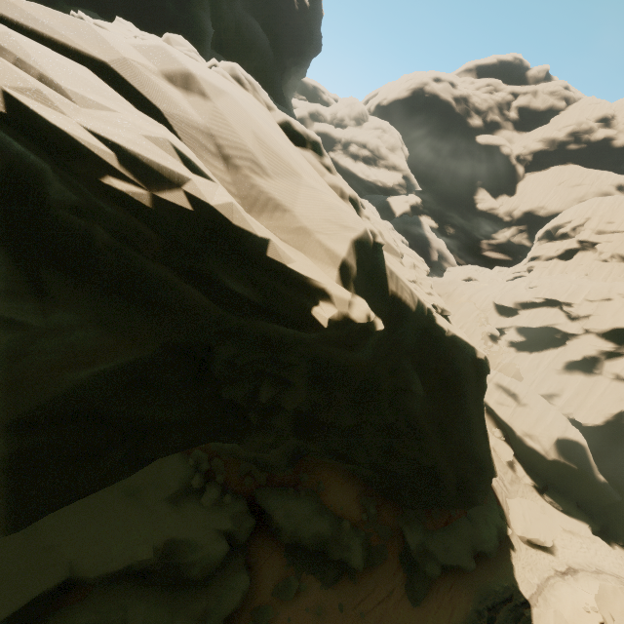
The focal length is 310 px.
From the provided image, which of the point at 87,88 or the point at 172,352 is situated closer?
the point at 87,88

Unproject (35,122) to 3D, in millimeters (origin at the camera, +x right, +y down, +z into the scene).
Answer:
(-2724, -1869, 3074)

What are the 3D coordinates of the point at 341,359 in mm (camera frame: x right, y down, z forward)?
(990, 1574, 10383)

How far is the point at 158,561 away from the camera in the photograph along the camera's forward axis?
11.4 m

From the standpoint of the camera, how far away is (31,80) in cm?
326

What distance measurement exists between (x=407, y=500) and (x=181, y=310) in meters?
16.0

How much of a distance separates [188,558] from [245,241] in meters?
13.3

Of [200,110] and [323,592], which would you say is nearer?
[200,110]

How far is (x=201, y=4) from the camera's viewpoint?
29.1 m

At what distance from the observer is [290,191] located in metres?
6.93

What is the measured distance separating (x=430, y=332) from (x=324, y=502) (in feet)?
33.5

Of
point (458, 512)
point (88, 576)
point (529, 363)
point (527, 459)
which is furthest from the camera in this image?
point (529, 363)

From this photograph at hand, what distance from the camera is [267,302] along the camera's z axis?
16.3 ft

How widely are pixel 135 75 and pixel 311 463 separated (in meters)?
17.0

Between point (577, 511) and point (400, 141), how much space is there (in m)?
75.5

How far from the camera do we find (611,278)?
37.5 m

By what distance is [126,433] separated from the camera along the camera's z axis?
5039 millimetres

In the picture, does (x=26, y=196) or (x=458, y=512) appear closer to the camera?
(x=26, y=196)

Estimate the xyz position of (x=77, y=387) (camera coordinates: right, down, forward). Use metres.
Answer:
(-3.19, 1.03, 4.25)

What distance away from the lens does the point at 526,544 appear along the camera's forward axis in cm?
2086

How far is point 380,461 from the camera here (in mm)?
13961

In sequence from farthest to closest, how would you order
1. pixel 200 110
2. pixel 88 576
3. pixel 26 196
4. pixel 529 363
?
pixel 529 363 > pixel 88 576 > pixel 200 110 > pixel 26 196

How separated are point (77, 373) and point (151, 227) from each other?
2280mm
